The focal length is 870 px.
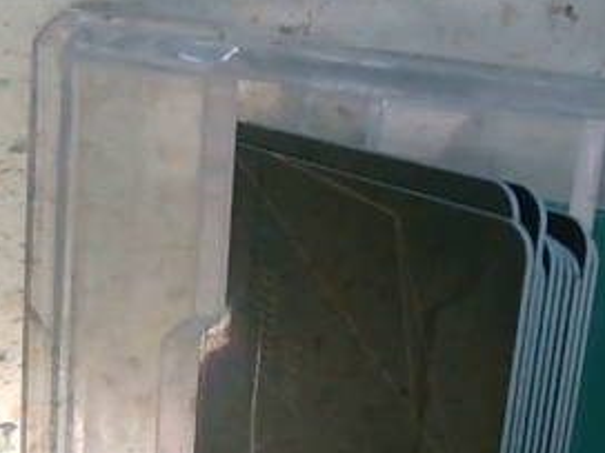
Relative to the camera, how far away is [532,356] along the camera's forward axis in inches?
2.97

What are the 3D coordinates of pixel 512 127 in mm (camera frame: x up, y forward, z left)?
(15, 129, -32)

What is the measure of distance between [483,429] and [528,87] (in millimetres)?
67

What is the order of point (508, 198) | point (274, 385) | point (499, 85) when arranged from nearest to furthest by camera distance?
point (508, 198) < point (274, 385) < point (499, 85)

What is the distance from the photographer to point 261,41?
0.120 meters

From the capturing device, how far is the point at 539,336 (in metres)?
0.075

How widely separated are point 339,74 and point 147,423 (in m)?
0.056

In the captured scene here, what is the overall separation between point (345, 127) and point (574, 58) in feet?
0.122

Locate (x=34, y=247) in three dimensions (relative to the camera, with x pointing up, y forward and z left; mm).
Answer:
(-3, 121, 34)

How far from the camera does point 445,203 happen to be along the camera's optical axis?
82mm

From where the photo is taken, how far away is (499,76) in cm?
12.7

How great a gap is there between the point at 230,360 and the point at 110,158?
0.102 ft

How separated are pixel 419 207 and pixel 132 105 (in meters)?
0.050

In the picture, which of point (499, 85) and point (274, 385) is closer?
point (274, 385)

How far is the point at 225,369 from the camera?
0.382 ft

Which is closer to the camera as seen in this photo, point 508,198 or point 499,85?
point 508,198

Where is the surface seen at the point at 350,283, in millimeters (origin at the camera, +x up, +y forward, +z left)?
(-6, 94, -5)

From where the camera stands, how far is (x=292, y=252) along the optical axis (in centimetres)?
10.3

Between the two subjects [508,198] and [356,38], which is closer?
[508,198]

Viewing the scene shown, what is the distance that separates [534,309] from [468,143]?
57 millimetres

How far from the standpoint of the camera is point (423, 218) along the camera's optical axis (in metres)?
0.085

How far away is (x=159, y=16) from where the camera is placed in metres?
0.118

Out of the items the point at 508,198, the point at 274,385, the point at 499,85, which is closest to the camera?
the point at 508,198
